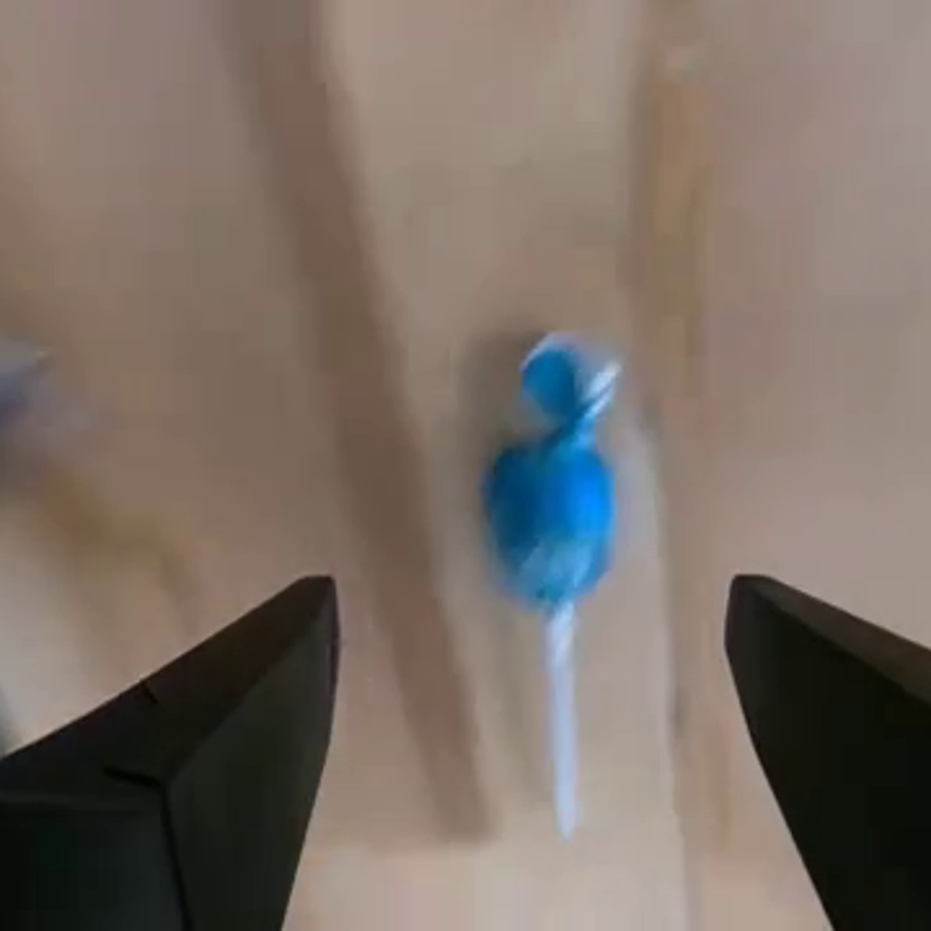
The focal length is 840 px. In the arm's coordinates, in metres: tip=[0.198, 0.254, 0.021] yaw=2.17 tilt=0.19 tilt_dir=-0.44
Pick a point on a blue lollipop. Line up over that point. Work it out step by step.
Blue lollipop: at (546, 518)
Going straight down, the gripper lands at: (558, 541)
Error right in the image ≈ -0.002 m
Error up in the image ≈ 0.003 m
Image right, in the arm's axes = (cos(yaw), sin(yaw)) = (cos(2.17), sin(2.17)) = (-0.564, 0.826)
Image up, in the arm's axes = (-sin(yaw), cos(yaw)) = (-0.826, -0.564)
Move = error right × image right + error up × image up = -0.002 × (-0.564, 0.826) + 0.003 × (-0.826, -0.564) = (-0.001, -0.003) m
New position = tip + move = (0.198, 0.254) + (-0.001, -0.003) = (0.197, 0.251) m
Length of the move = √((-0.001)² + (-0.003)²) = 0.003 m
Lined up already (within 0.02 m)? 0.003 < 0.02, so yes
